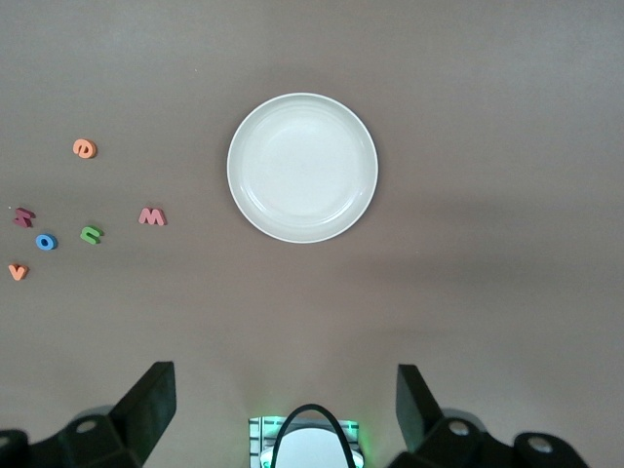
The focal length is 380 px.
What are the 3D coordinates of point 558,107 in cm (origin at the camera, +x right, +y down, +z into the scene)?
(31.8, -16.7, 48.8)

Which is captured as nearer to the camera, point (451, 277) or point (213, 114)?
point (213, 114)

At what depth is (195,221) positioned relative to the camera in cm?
54.9

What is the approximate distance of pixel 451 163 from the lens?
51.3 centimetres

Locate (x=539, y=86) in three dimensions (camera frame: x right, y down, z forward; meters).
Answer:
(0.289, -0.192, 0.480)

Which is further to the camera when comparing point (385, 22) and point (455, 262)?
point (455, 262)

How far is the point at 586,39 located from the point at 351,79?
292mm

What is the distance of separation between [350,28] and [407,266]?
33.2 cm

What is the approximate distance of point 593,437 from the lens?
2.193ft

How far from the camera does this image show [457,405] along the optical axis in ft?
2.133

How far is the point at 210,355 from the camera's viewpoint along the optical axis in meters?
0.626

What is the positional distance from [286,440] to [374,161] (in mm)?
506

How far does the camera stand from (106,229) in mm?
554

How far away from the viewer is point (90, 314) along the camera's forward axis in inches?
23.73

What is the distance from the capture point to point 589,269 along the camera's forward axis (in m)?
0.563

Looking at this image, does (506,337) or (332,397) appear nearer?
(506,337)

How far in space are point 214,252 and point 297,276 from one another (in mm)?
131

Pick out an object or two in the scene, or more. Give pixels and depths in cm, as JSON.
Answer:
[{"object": "beige plate", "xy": [301, 167], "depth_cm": 51.5}]
